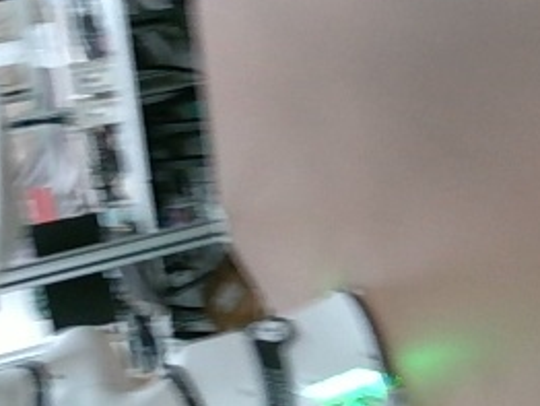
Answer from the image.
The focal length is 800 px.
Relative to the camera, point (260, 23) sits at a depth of 45.7 in.
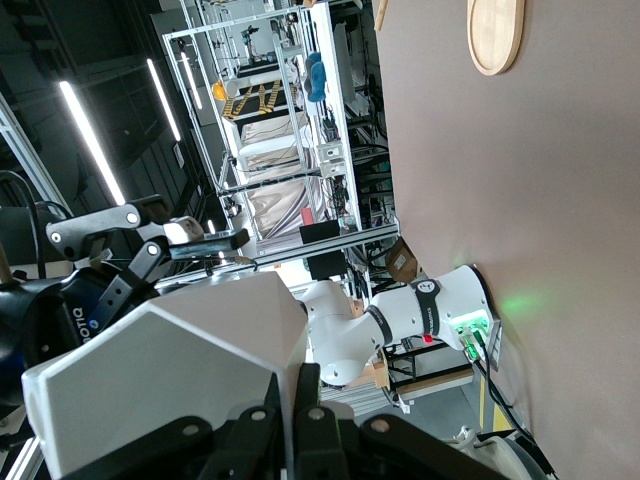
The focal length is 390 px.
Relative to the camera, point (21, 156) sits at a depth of 52.1 in.
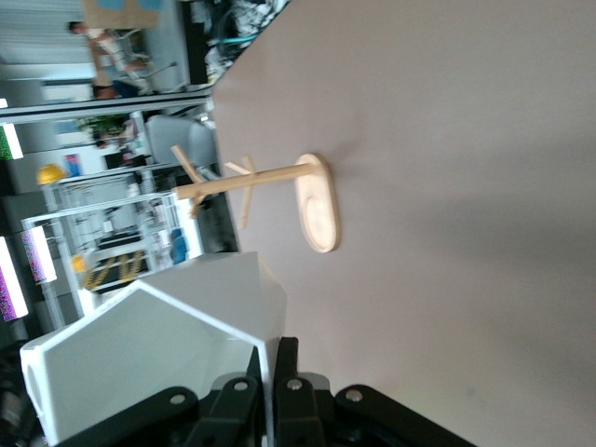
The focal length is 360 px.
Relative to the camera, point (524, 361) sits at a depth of 17.1 in.
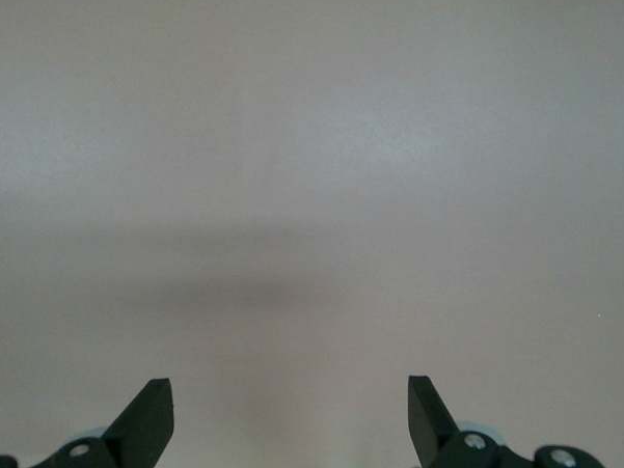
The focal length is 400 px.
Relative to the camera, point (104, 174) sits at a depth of 25.2 in.
